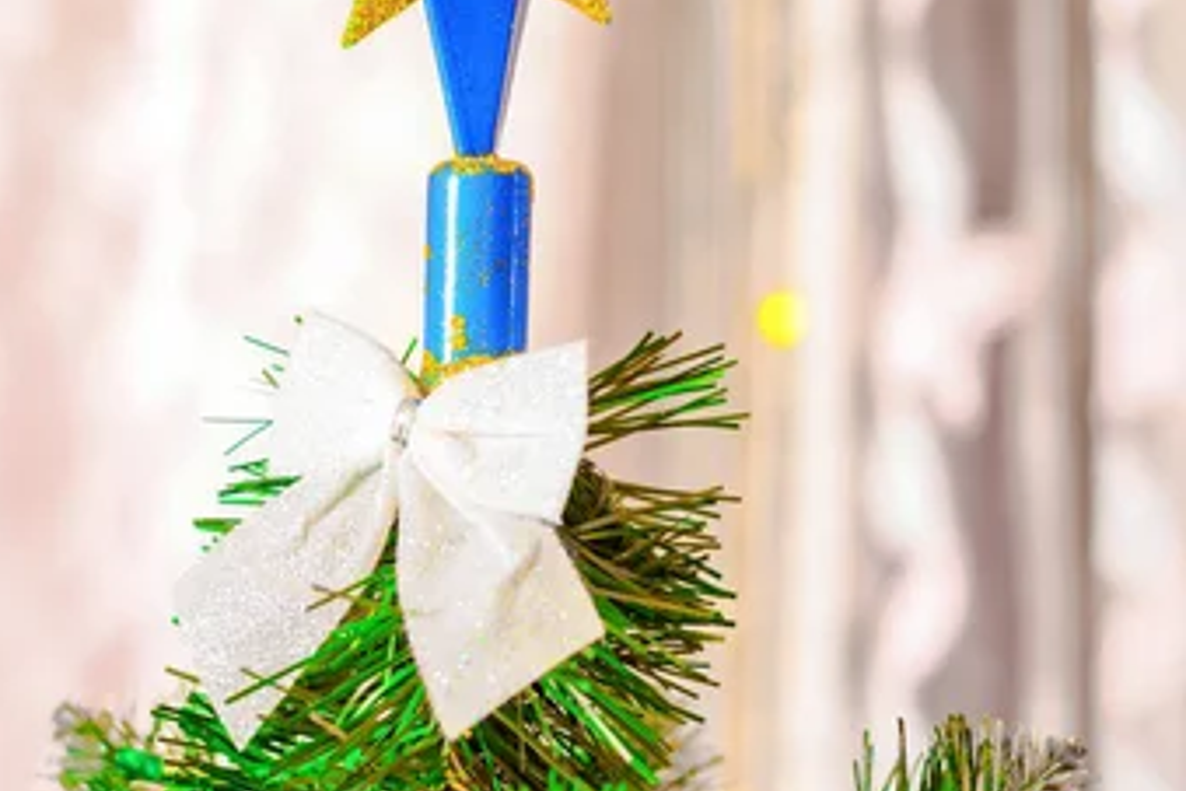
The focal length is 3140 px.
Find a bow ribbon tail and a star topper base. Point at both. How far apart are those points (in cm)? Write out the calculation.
Bow ribbon tail: at (278, 589), depth ≈ 65.6 cm
Star topper base: at (477, 264), depth ≈ 66.5 cm
Gap across the image ≈ 8.0 cm
Depth gap = 66.5 - 65.6 = 0.9 cm
Total distance = sqrt(gap across the image^2 + depth gap^2) = sqrt(8.0^2 + 0.9^2) = 8.1 cm
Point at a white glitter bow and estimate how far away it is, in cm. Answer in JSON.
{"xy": [442, 509], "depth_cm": 64.3}
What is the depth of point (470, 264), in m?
0.67
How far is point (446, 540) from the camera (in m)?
0.64
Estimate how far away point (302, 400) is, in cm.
67.4
